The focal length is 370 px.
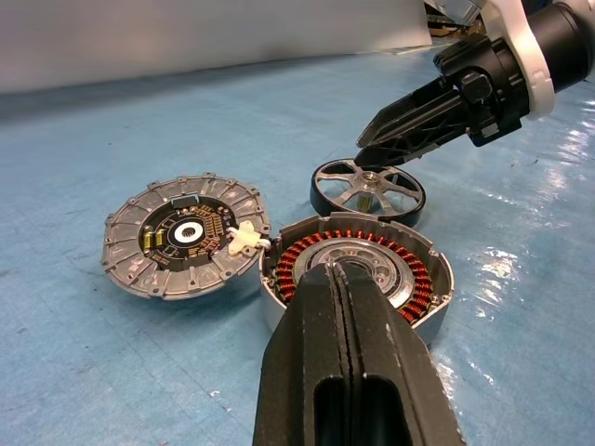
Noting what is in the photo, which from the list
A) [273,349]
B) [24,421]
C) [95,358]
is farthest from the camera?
[95,358]

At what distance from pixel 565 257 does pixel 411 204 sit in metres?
0.113

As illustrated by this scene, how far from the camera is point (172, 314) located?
0.630ft

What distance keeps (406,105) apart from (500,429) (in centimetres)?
18.6

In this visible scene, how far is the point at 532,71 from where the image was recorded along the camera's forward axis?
0.183 m

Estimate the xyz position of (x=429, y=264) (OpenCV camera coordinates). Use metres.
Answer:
(0.070, 0.021, 0.194)

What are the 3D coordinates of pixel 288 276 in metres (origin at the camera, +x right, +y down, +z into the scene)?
(-0.004, 0.026, 0.186)

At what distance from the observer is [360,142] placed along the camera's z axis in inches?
9.91

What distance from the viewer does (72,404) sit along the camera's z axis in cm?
14.7

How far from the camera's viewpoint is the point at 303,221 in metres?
0.215

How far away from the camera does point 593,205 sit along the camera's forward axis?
12.55 inches

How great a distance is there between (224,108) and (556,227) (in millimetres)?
383

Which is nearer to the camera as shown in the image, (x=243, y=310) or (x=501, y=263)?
(x=243, y=310)

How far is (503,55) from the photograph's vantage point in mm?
190

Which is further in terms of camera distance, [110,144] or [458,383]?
[110,144]

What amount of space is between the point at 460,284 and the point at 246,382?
5.55 inches

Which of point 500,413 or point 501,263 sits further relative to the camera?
point 501,263

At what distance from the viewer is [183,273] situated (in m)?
0.183

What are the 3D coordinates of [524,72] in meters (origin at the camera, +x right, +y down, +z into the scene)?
(0.117, -0.078, 0.185)

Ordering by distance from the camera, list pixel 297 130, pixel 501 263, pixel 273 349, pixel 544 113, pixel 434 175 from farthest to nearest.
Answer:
1. pixel 297 130
2. pixel 434 175
3. pixel 501 263
4. pixel 544 113
5. pixel 273 349

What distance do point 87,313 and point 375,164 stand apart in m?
0.184

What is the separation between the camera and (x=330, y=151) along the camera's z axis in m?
0.378

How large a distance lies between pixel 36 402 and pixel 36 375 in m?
0.014
